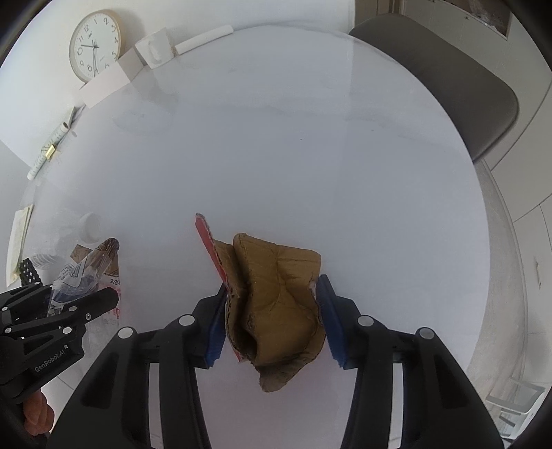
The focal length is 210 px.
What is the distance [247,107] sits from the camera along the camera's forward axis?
21.9 cm

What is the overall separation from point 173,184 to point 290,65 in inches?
9.55

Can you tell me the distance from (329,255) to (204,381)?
0.135 metres

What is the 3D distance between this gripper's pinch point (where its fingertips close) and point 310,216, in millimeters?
62

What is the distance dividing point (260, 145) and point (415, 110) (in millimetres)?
196

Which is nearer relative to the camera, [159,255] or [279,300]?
[279,300]

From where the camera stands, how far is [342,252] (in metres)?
0.146

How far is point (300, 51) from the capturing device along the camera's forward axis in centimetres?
26.4

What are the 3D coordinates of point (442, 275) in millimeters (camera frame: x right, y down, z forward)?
(133, 36, 125)

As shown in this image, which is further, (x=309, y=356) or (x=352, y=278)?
(x=352, y=278)

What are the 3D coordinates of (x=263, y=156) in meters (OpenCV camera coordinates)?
(-0.009, -0.067, 0.187)

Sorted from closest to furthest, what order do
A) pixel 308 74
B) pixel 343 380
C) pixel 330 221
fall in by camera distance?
pixel 343 380 → pixel 330 221 → pixel 308 74

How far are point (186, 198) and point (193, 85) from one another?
22.8 cm

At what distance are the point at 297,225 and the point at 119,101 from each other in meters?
0.511

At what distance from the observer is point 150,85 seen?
1.038 feet

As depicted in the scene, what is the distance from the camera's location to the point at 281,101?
215 millimetres

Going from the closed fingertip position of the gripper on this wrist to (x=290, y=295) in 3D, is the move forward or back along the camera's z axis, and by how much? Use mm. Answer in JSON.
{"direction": "back", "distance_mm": 24}

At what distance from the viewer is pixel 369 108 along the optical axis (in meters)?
0.193

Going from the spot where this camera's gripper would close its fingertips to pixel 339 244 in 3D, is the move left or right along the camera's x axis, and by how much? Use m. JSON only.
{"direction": "right", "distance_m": 0.047}

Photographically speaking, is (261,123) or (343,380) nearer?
(343,380)

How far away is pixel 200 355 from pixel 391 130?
0.783 feet

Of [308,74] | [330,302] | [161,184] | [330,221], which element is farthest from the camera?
[308,74]

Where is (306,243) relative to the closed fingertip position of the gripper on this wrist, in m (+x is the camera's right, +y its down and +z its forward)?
(0.023, -0.027, 0.024)

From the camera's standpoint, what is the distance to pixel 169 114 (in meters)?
0.247

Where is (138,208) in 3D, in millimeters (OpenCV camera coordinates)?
(-142, -23, 192)

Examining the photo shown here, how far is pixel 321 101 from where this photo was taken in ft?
0.674

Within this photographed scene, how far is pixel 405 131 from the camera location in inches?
6.92
